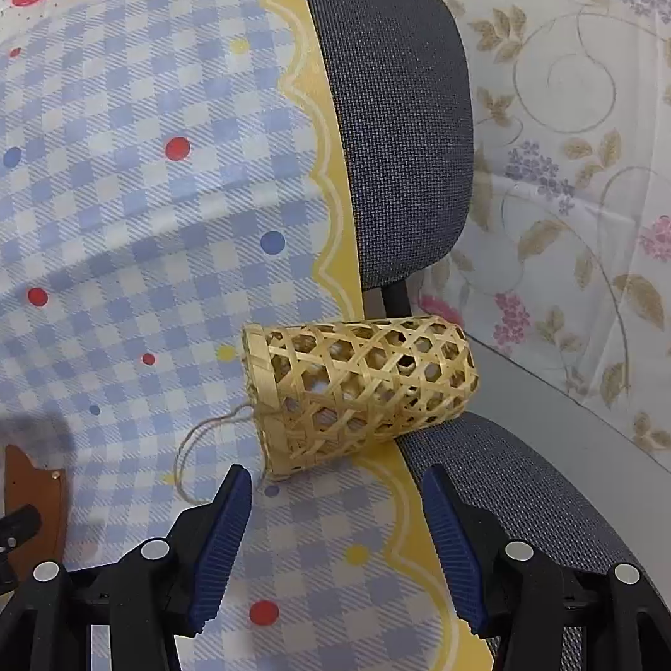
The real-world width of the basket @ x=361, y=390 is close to 7.3cm.
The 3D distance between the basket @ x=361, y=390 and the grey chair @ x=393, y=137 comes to 15.6cm.
